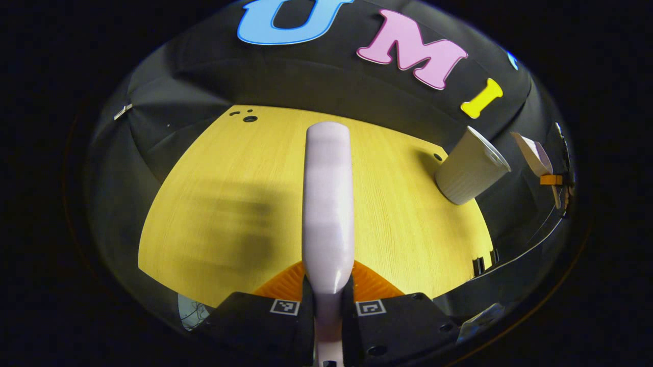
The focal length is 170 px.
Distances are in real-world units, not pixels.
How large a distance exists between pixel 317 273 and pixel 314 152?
10.3 centimetres

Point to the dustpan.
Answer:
(533, 153)

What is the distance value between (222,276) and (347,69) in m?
0.703

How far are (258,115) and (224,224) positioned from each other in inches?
19.31

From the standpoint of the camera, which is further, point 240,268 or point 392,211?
point 392,211

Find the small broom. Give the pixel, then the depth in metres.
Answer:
[328, 204], 0.112 metres

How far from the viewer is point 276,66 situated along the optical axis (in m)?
0.395

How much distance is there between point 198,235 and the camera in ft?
0.743

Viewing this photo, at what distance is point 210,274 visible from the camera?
0.614ft

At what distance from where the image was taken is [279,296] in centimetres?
7.8

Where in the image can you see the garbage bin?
(472,165)

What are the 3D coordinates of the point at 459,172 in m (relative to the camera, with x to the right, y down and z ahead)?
(0.423, -0.050, 0.386)

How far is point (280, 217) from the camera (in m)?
0.300

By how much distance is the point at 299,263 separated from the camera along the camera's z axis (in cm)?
12.4

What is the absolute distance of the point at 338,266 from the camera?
0.098 metres

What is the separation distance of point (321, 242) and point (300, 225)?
8.02 inches

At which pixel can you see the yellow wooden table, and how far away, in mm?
(219, 204), 284 mm

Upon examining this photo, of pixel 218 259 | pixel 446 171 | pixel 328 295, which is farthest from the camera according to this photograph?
pixel 446 171

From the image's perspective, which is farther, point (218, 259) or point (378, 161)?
point (378, 161)

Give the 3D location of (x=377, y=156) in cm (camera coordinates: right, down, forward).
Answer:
(16.8, -10.9, 50.2)

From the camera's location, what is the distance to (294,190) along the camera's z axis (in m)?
0.350
